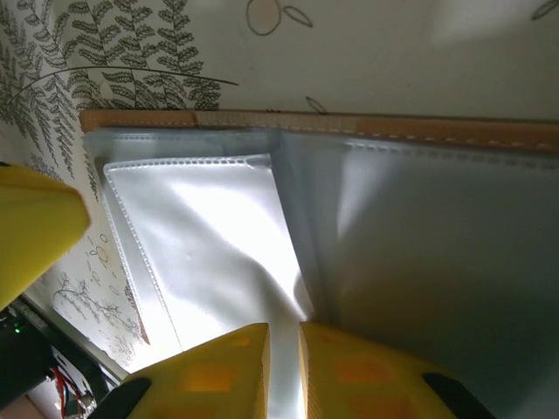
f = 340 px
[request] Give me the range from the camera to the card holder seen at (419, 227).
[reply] About 2.5 inches.
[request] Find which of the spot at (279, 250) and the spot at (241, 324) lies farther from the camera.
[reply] The spot at (241, 324).
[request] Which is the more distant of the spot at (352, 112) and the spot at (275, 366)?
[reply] The spot at (275, 366).
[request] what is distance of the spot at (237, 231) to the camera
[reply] About 3.5 inches.
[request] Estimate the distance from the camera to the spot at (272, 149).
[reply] About 2.9 inches.
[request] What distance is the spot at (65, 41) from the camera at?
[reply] About 4.4 inches.
